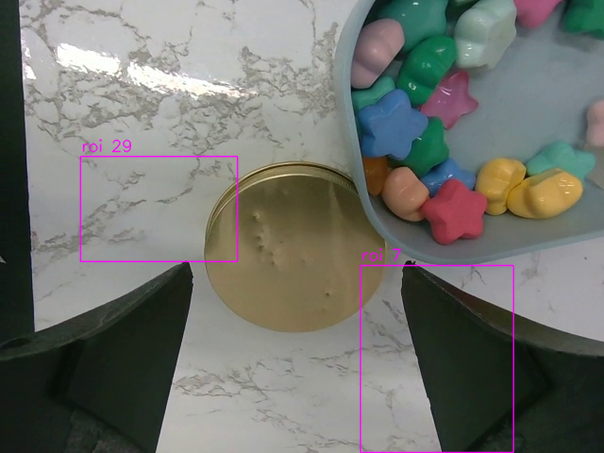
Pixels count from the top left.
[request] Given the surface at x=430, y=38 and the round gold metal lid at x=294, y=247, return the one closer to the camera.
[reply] The surface at x=430, y=38.
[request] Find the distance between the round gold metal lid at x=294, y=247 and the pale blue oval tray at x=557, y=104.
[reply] 0.121 meters.
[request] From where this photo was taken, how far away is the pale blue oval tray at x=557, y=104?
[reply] 0.147 meters.
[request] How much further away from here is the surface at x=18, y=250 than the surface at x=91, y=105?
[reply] 0.033 meters.
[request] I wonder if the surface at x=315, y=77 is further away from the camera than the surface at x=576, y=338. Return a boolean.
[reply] True
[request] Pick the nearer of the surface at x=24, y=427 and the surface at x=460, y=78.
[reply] The surface at x=24, y=427.
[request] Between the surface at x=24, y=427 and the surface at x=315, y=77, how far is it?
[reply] 0.136 meters.
